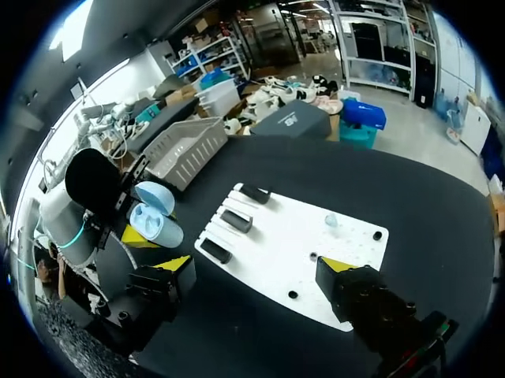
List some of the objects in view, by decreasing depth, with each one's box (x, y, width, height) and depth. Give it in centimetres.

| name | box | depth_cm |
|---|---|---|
| blue plastic bin | [200, 68, 31, 23] | 198.0 |
| blue plastic bin | [342, 99, 45, 31] | 92.3 |
| blue plastic bin | [339, 120, 38, 29] | 90.9 |
| dark gray box | [250, 100, 81, 39] | 64.7 |
| gray plastic basket | [144, 117, 83, 74] | 57.6 |
| white plastic board | [195, 183, 193, 149] | 23.1 |

